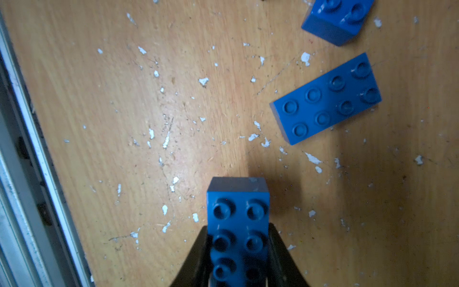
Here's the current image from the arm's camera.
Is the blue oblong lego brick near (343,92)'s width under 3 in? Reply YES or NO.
YES
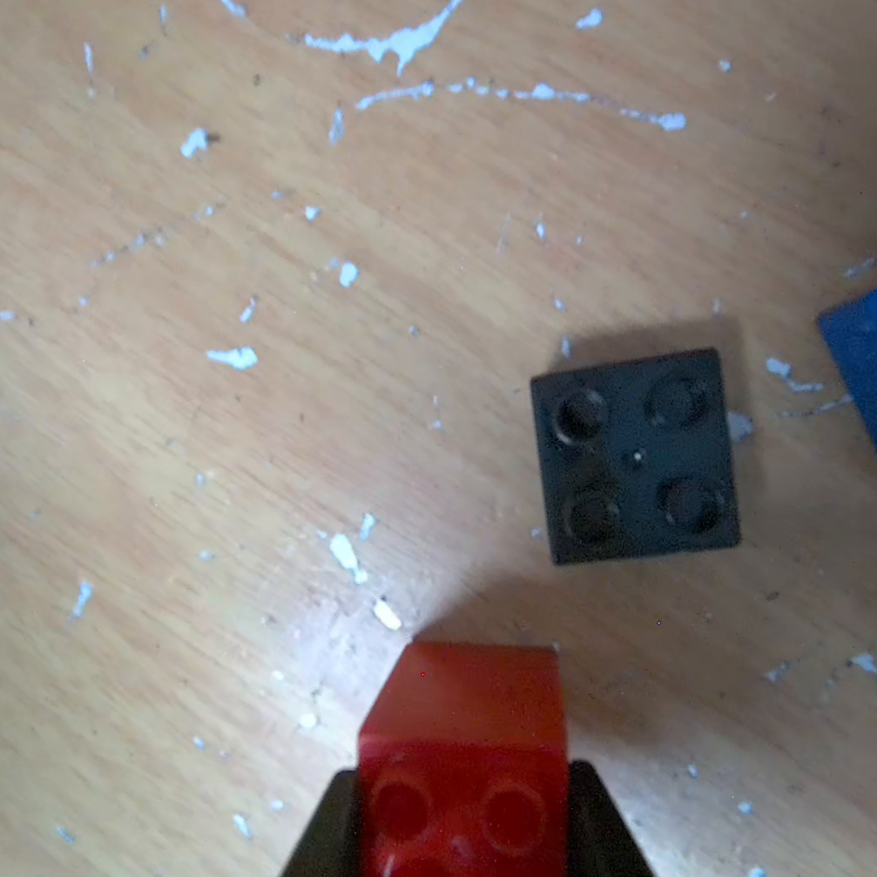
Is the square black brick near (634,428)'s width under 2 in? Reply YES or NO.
YES
